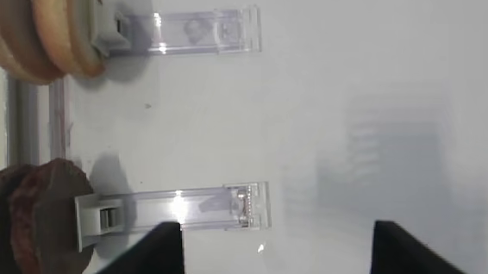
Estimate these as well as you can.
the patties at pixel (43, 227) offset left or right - left 14.8 cm
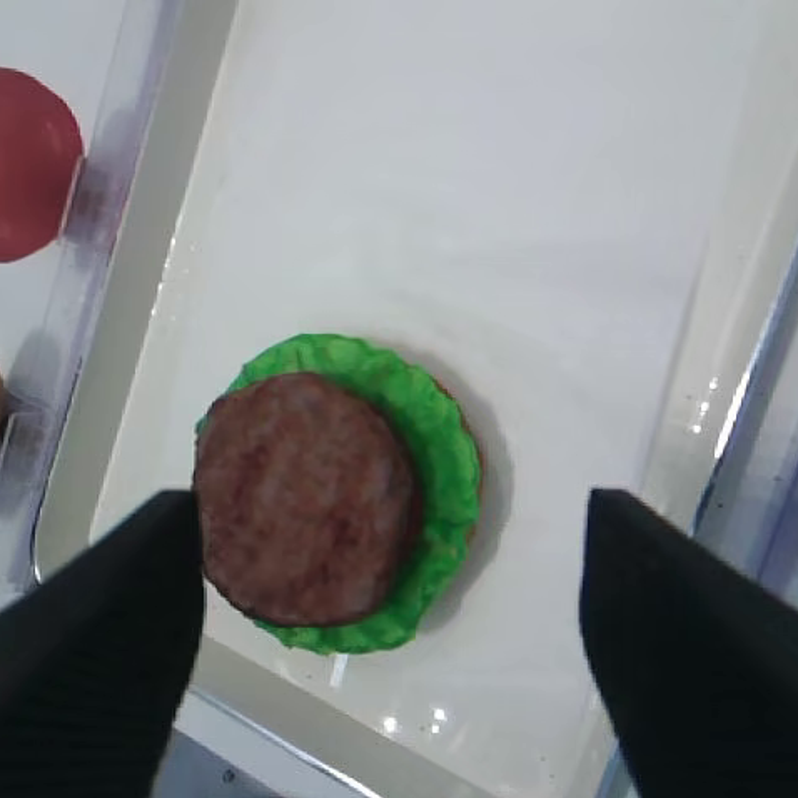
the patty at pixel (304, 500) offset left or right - left 3.0 cm
